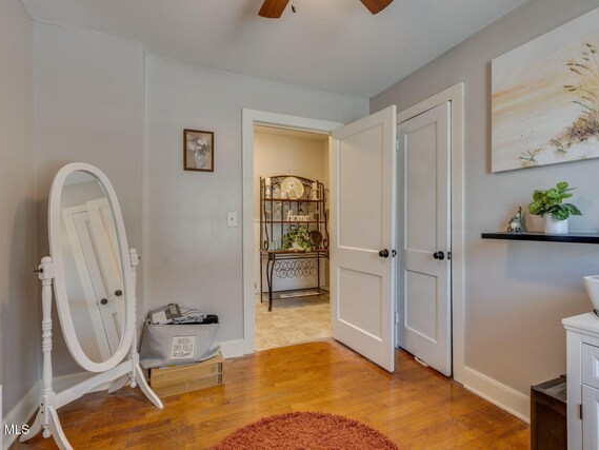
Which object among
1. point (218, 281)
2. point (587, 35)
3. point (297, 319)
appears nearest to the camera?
point (587, 35)

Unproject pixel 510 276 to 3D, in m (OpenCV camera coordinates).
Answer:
(1.23, 0.30, 1.74)

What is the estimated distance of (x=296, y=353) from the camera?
2.61m

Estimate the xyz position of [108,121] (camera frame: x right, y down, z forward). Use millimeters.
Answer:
(-1267, -689, 2102)

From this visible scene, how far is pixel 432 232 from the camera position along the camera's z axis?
2.24m

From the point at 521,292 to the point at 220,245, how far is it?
2077 millimetres

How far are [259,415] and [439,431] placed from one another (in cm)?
99

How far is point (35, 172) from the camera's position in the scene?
6.39 ft

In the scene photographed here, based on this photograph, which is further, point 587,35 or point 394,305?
point 394,305

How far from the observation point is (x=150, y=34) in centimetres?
205

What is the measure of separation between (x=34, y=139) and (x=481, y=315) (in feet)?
9.79

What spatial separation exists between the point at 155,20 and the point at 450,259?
244 centimetres

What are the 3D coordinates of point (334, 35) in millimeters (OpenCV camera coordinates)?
(231, -1238, 2000)

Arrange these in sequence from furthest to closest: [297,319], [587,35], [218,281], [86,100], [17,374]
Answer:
[297,319]
[218,281]
[86,100]
[17,374]
[587,35]

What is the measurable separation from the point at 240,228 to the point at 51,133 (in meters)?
1.36

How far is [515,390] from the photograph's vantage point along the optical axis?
5.65 feet

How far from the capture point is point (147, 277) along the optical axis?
7.60 ft

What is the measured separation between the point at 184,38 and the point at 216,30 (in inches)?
10.1

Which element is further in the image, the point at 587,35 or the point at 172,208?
the point at 172,208

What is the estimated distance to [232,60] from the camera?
2353 millimetres

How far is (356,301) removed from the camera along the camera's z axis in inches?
103

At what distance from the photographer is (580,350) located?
1.07 m

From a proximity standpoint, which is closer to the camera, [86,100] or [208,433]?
[208,433]
